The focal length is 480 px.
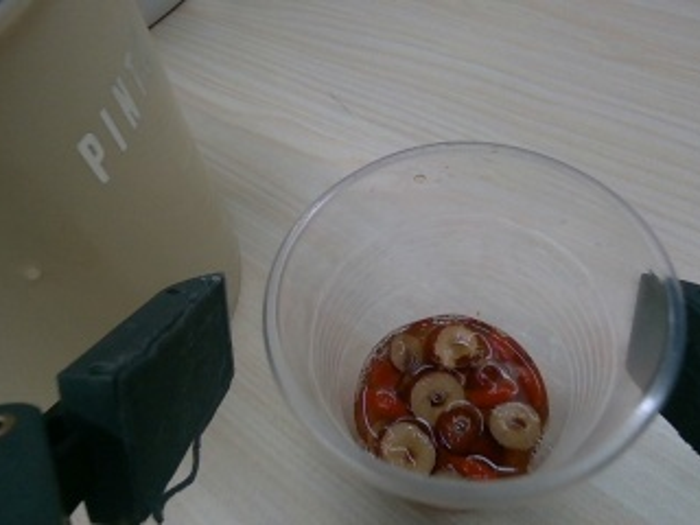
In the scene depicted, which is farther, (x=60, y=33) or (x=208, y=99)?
(x=208, y=99)

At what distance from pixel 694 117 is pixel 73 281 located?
10.86 inches

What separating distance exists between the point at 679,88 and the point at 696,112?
2.1 cm

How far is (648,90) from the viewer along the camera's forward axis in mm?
243

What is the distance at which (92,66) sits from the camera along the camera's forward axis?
0.346 ft

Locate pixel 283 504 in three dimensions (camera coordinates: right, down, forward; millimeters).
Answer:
(-21, 76, 152)

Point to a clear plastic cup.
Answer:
(471,329)

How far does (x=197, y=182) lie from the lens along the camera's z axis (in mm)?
158

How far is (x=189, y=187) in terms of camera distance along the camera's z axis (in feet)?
0.494

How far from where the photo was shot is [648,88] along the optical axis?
24.4 centimetres

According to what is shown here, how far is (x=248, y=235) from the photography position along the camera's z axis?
0.219 meters

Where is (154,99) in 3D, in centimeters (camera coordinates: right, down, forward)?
(-5.2, -4.4, 13.1)

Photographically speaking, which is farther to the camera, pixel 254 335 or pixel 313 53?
pixel 313 53

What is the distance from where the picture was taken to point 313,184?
232mm

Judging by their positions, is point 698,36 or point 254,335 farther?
point 698,36

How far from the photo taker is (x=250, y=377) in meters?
0.178

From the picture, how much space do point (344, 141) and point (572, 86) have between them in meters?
0.130

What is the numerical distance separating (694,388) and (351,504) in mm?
110
